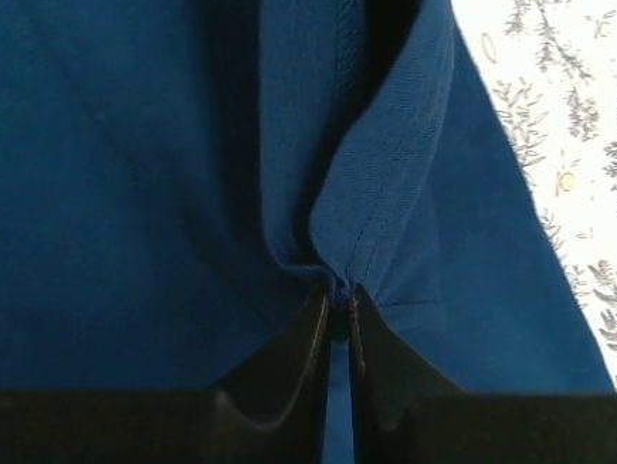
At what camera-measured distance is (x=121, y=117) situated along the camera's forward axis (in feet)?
0.526

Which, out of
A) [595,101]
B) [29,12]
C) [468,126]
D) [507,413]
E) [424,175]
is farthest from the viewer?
[595,101]

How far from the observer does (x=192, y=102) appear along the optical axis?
0.165 m

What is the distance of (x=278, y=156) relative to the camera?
0.163 meters

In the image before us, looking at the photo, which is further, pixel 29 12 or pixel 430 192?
pixel 430 192

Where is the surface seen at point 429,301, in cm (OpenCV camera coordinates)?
(4.2, 2.4, 19.4)

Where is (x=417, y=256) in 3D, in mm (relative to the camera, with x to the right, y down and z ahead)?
(37, 8, 189)

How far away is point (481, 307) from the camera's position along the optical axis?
0.204m

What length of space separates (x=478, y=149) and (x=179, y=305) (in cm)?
11.6

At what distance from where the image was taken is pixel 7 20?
148mm

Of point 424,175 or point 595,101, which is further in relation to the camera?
point 595,101

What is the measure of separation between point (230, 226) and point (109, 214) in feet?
0.112

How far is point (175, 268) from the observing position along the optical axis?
0.168 m

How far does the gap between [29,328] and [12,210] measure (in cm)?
3.3

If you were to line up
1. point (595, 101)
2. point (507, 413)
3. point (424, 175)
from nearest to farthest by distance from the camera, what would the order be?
point (507, 413) → point (424, 175) → point (595, 101)

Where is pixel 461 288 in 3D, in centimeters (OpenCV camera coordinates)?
(5.6, 2.1, 20.0)

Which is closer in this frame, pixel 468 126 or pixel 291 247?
pixel 291 247

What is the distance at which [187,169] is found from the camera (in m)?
0.166

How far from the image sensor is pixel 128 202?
0.163 metres

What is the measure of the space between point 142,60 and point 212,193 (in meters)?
0.042

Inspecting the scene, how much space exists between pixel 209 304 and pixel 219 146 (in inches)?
1.87

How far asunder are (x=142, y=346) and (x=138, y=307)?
1.2 centimetres

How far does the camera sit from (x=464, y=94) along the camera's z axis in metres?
0.194
